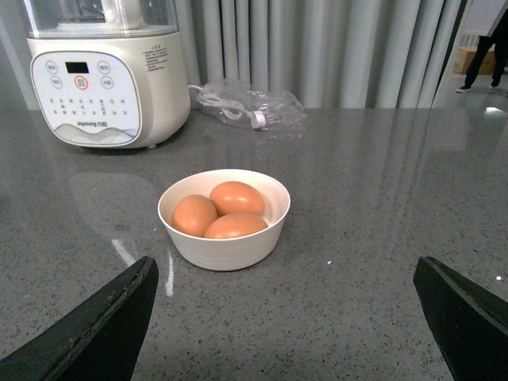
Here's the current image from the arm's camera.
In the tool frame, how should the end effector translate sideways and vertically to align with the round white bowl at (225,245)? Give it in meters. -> Left by 0.030 m / down by 0.083 m
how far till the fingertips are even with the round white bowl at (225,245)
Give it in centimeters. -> 11.1 cm
